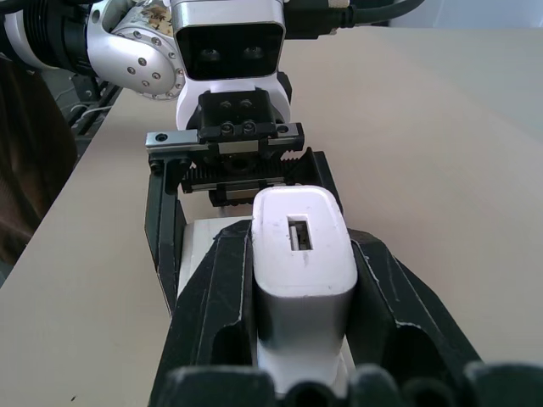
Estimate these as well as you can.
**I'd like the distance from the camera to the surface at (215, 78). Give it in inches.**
5.9 in

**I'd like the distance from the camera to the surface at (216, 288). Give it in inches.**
2.5 in

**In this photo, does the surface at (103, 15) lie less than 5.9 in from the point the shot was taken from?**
no

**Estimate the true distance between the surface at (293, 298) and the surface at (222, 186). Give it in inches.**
4.1 in

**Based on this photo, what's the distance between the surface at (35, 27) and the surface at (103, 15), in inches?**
2.0 in

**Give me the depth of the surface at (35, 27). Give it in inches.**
8.9 in

